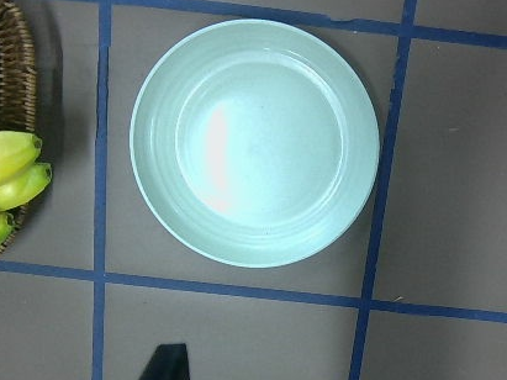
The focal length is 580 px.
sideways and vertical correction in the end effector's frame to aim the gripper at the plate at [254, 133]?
7.2 cm to the left, then 3.7 cm up.
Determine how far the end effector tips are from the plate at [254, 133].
33.3 cm.
